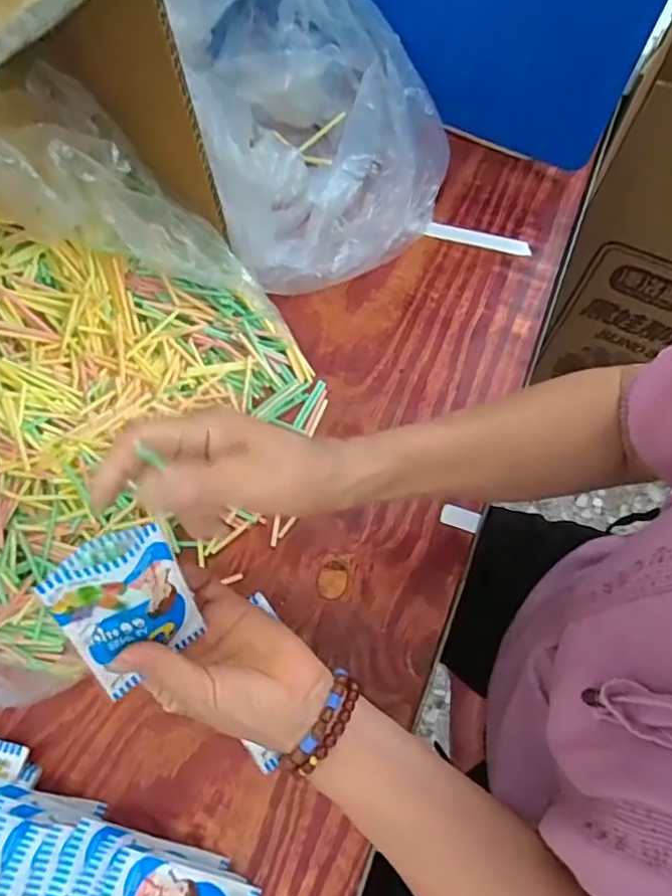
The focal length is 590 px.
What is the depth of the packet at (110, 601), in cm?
31.5
